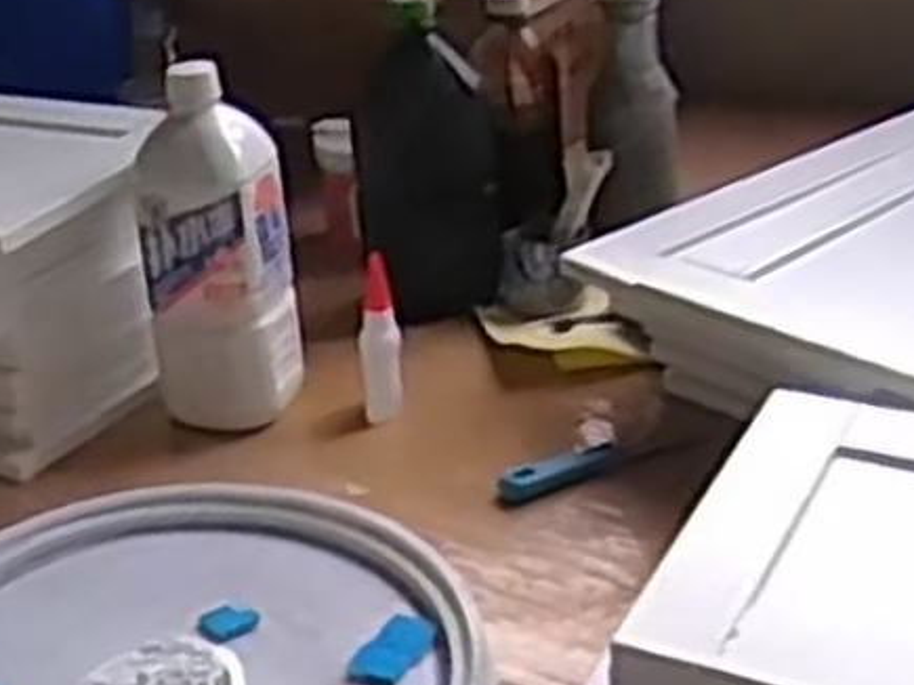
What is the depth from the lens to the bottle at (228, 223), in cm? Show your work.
Opposite edges: (192, 58), (239, 434)
Actual span parallel to the image plane ≈ 23.9 cm
Span in pixels = sqrt((239 - 192)^2 + (434 - 58)^2) = 379 px
Focal length ≈ 1630 px
Distance from the camera = focal length * actual span / span in pixels = 1630 * 23.9 / 379 = 102.8 cm
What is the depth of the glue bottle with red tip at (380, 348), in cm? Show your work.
Opposite edges: (371, 251), (387, 422)
Actual span parallel to the image plane ≈ 10.7 cm
Span in pixels = sqrt((387 - 371)^2 + (422 - 251)^2) = 172 px
Distance from the camera = focal length * actual span / span in pixels = 1630 * 10.7 / 172 = 101.4 cm
